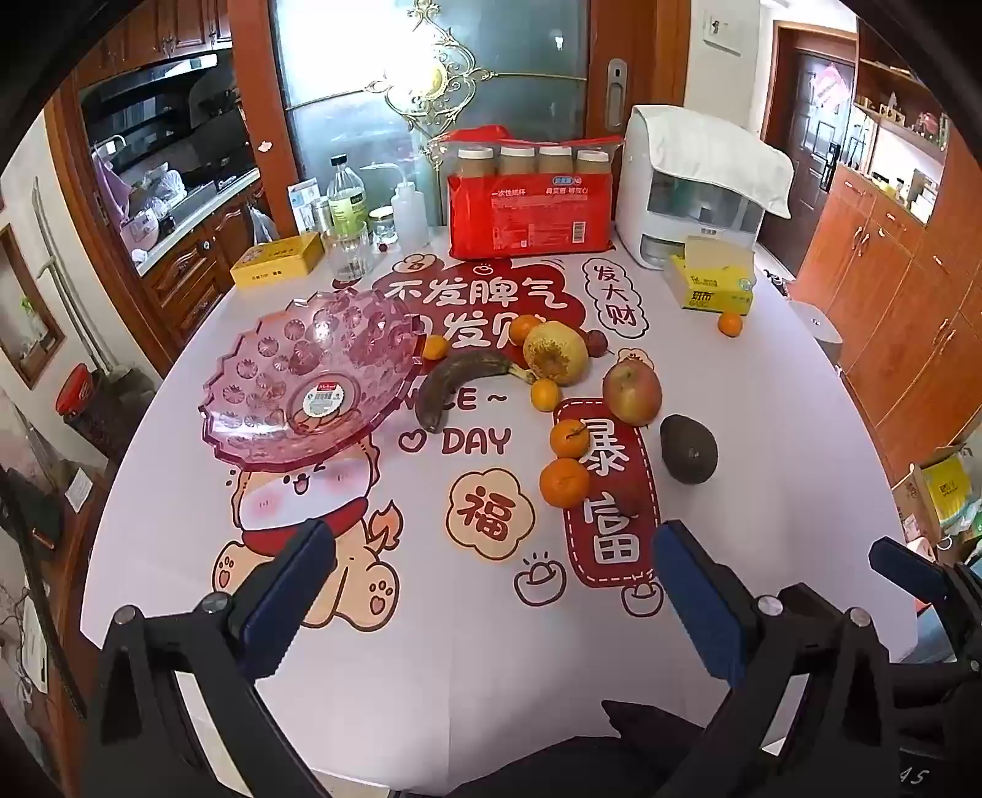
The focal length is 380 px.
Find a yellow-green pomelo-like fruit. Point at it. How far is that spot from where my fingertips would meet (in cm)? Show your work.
Where the fingertips would meet: at (488, 514), depth ≈ 13.1 cm
Yellow-green pomelo-like fruit: at (556, 353), depth ≈ 39.2 cm
Forward = object depth - fingertip depth = 39.2 - 13.1 = 26.1 cm
Right of the fingertips ≈ 7.1 cm
Down from the fingertips ≈ -10.1 cm
Straight-line distance = √(forward² + right² + down²) = √(26.1² + 7.1² + (-10.1)²) = 28.9 cm
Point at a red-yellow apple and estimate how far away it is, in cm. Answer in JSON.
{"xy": [633, 393], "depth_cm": 36.1}
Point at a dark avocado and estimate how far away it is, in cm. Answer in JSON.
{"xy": [689, 450], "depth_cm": 32.3}
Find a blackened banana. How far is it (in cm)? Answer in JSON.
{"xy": [458, 384], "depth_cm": 43.0}
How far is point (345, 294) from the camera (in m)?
0.46
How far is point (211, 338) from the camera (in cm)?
53.6
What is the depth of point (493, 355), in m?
0.43
